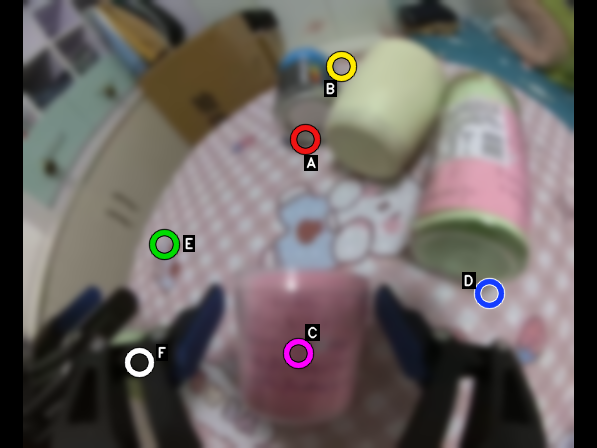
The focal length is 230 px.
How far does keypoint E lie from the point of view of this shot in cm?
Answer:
Around 23 centimeters.
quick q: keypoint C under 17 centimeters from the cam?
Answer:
Yep.
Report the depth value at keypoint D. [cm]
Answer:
Around 10 centimeters.
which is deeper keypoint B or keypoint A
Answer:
Keypoint B.
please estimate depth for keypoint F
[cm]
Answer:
Around 5 centimeters.
